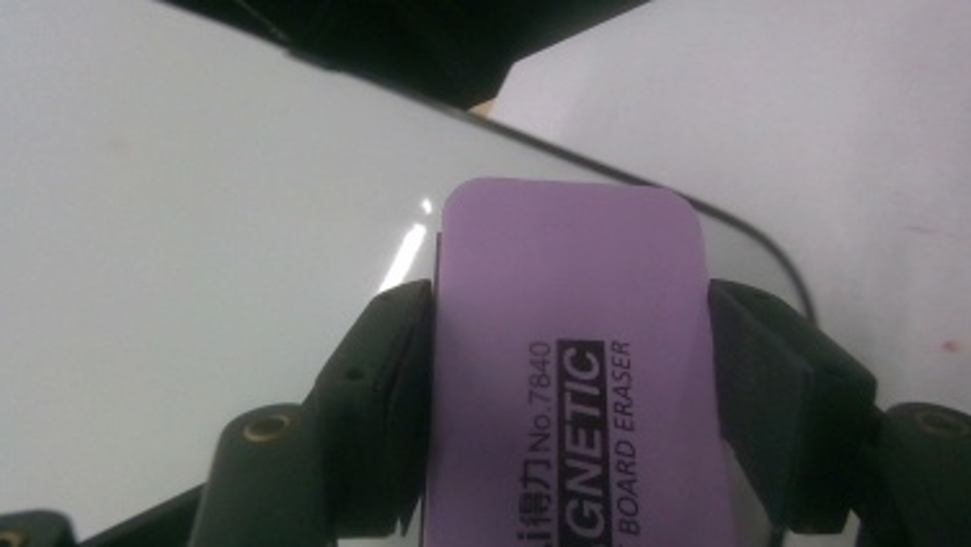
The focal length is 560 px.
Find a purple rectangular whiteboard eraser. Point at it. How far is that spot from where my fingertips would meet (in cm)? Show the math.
Where the fingertips would meet: pixel (567, 321), depth ≈ 11.2 cm
Purple rectangular whiteboard eraser: pixel (579, 507), depth ≈ 8.0 cm
Ahead = object depth - fingertip depth = 8.0 - 11.2 = -3.2 cm
Right of the fingertips ≈ -0.1 cm
Down from the fingertips ≈ 2.5 cm
Distance = sqrt(ahead^2 + right^2 + down^2) = sqrt((-3.2)^2 + (-0.1)^2 + 2.5^2) = 4.1 cm
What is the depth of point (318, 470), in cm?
5.8
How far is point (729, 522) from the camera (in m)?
0.081
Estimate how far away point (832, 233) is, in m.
0.176
